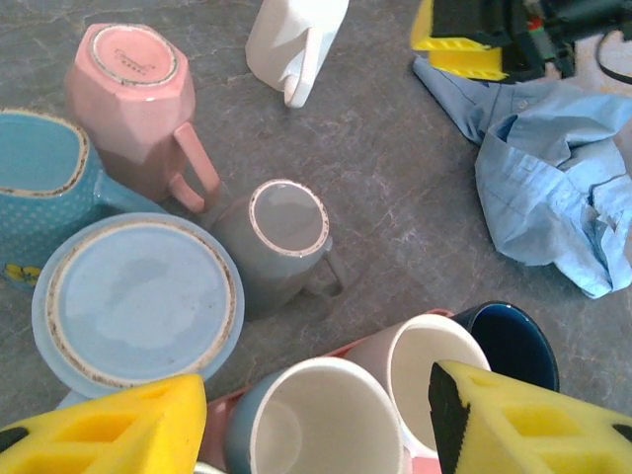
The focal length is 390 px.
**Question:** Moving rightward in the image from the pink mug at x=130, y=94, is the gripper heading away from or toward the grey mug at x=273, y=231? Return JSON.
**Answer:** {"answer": "toward"}

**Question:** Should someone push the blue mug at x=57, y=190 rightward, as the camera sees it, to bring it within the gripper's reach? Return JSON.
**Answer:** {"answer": "yes"}

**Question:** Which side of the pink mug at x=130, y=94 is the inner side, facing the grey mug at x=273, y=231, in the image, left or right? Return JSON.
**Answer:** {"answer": "right"}

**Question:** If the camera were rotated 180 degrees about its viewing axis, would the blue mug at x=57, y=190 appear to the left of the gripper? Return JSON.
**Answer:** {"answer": "no"}

